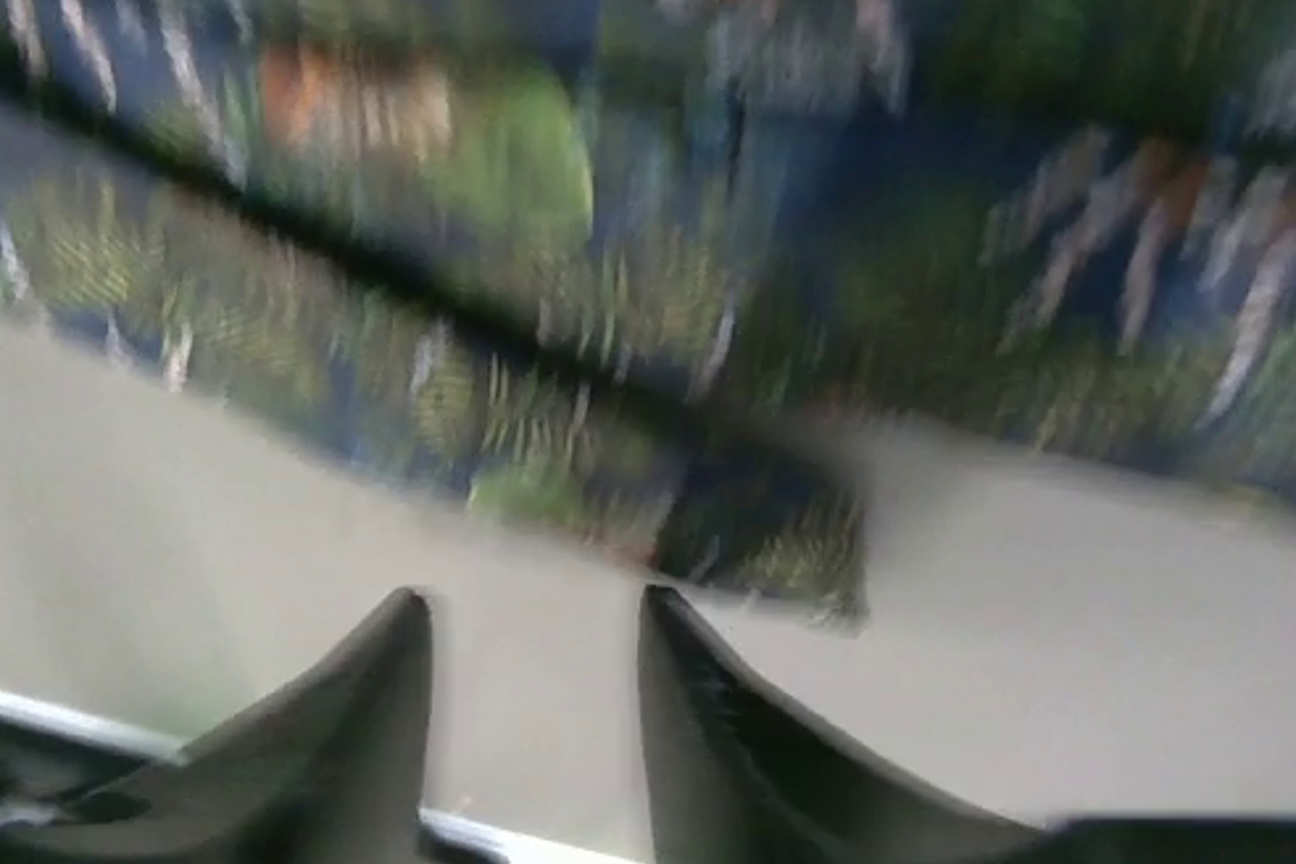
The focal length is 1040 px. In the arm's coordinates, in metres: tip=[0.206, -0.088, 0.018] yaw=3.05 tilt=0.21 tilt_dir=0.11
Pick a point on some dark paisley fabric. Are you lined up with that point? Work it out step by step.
Dark paisley fabric: pixel (541, 164)
Where the gripper would land: (549, 552)
Gap right in the image ~ 0.000 m
Gap up in the image ~ 0.072 m
Image right, in the arm's axes = (cos(yaw), sin(yaw)) = (cos(3.05), sin(3.05)) = (-0.996, 0.091)
Image up, in the arm's axes = (-sin(yaw), cos(yaw)) = (-0.091, -0.996)
Move = gap right * image right + gap up * image up = 0.000 * (-0.996, 0.091) + 0.072 * (-0.091, -0.996) = (-0.007, -0.072) m
New position = tip + move = (0.206, -0.088) + (-0.007, -0.072) = (0.199, -0.160) m
Distance to move = sqrt((-0.007)**2 + (-0.072)**2) = 0.072 m
Lined up (within 0.02 m)? 0.072 >= 0.02, so no
